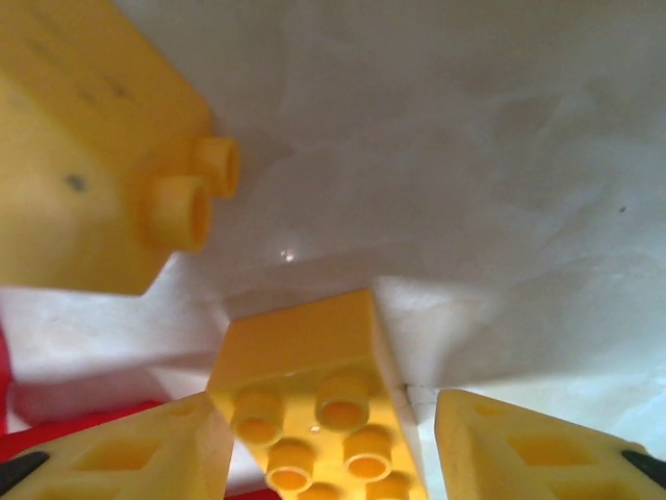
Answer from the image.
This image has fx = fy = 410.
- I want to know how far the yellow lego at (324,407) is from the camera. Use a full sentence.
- The distance from the camera to the yellow lego at (324,407) is 7.1 centimetres.
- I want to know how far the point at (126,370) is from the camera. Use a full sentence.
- The distance from the camera to the point at (126,370) is 9.9 centimetres.
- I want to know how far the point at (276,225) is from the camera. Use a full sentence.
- The distance from the camera to the point at (276,225) is 7.7 centimetres.
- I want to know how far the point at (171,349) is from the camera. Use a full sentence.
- The distance from the camera to the point at (171,349) is 9.5 centimetres.
